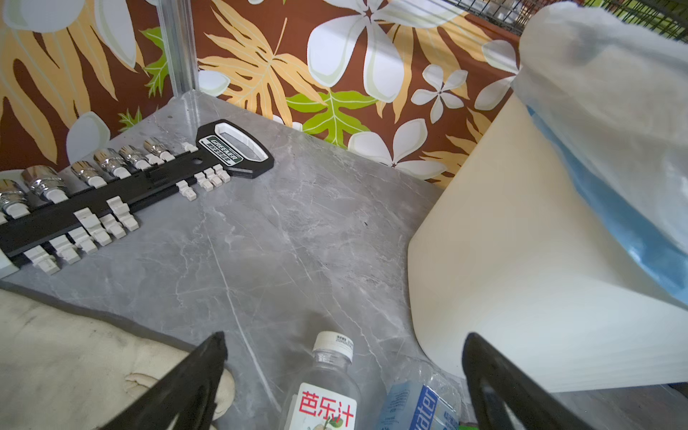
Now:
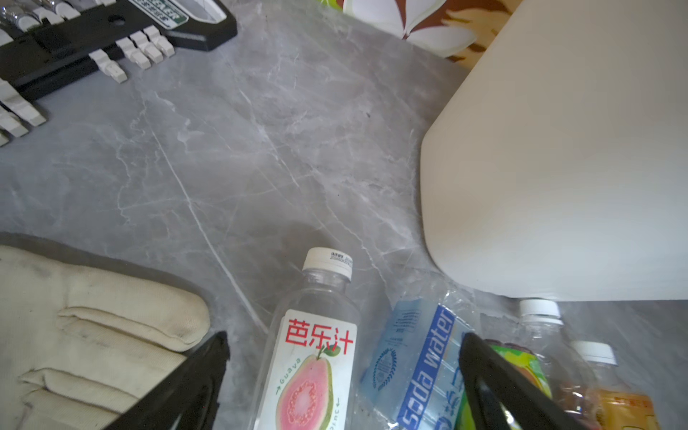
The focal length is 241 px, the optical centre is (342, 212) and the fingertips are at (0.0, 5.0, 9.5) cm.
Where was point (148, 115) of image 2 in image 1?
[206, 223]
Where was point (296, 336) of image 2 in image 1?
[307, 406]
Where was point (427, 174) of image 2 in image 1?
[413, 273]
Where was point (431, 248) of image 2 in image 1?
[418, 336]
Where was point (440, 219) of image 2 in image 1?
[423, 311]
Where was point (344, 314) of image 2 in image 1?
[347, 390]
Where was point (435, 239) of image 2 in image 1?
[421, 327]
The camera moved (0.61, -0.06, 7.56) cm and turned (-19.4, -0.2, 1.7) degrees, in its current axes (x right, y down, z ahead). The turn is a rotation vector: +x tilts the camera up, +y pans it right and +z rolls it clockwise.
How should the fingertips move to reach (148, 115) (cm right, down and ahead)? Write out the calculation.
Match in image 1: (206, 223)
Lens distortion: small
Corrected for the turn = (206, 223) rotated by (19.4, 0.2, -1.7) degrees = (201, 144)
Shift in x = 201 - 148 = 53 px
Pixels from centre = 201 - 342 = -141 px
Depth = (focal length × move right - pixels from centre × move ahead) / shift = (241 × 0.61 - (-141) × 7.56) / 53 = (147.01 - (-1065.96)) / 53 = 1212.97 / 53 = 22.9 cm
Right of the camera ≈ -18.5 cm
Down from the camera ≈ -8.7 cm
From the fingertips = (right, down, depth) - fingertips = (-18.5, -8.7, 22.9) - (0.0, 5.0, 9.5) = (-18.5, -13.7, 13.4) cm
Between the fingers? no
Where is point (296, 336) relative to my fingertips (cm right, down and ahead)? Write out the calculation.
Match in image 1: (307, 406)
Lens distortion: small, but non-square pixels can throw off triangulation
Depth by eye ≈ 15.7 cm
Right of the camera ≈ -3.0 cm
Down from the camera ≈ 7.5 cm
From the fingertips = (right, down, depth) - fingertips = (-3.0, 7.5, 15.7) - (0.0, 5.0, 9.5) = (-3.0, 2.5, 6.2) cm
Between the fingers? no
